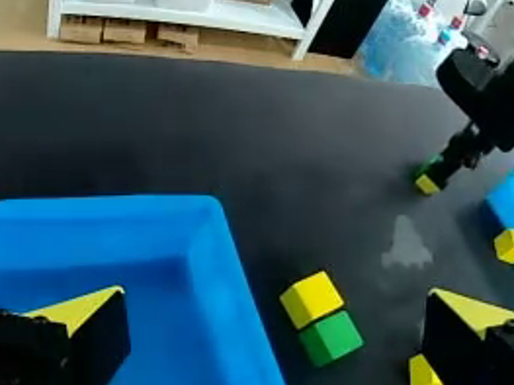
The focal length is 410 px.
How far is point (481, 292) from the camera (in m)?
0.389
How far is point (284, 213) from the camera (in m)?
0.360
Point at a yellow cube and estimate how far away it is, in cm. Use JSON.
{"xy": [309, 298], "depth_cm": 27.9}
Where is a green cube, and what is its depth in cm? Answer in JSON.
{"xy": [331, 337], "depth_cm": 26.6}
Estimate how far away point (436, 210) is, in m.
0.448
